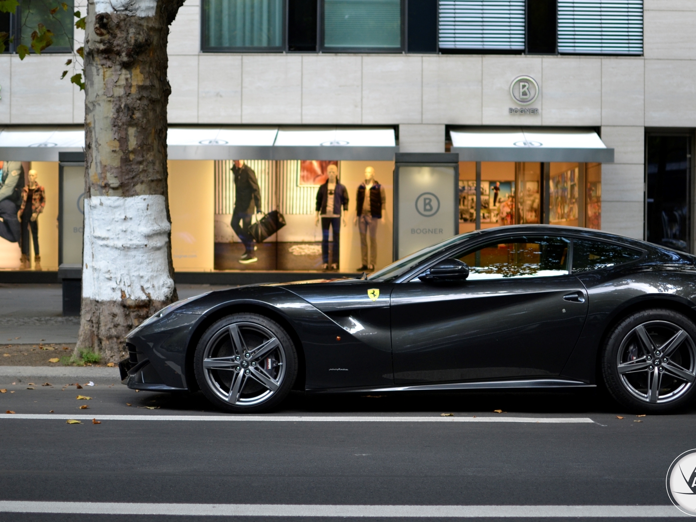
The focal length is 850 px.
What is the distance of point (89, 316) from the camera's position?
7621 mm

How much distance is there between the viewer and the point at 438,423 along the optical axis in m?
5.46

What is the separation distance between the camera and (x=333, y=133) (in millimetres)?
16483

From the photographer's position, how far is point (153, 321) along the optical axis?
5895 millimetres

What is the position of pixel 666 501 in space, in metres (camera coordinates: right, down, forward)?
(1.42, 1.07, 3.73)

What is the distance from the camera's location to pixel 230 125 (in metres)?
16.9

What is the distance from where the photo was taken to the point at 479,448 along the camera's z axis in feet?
15.6

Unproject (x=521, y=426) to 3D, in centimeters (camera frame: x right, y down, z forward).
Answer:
(111, 106, 537)

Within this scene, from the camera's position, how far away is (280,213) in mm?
17107

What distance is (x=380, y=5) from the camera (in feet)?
54.8

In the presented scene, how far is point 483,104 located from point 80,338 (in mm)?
10937

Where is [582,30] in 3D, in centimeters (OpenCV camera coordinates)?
(466, -457, 1669)

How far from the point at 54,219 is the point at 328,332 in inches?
526

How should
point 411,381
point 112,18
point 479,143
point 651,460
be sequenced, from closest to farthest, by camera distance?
point 651,460
point 411,381
point 112,18
point 479,143

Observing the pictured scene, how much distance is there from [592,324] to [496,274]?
2.37ft

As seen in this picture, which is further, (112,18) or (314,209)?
(314,209)

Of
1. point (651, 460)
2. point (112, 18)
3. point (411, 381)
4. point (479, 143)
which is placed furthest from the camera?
point (479, 143)

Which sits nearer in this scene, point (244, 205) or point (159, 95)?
point (159, 95)

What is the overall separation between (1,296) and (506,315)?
38.1ft

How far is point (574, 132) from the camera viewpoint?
16695 millimetres

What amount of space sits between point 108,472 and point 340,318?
76.4 inches

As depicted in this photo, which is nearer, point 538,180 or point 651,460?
point 651,460

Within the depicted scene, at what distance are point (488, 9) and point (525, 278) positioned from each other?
1212 centimetres
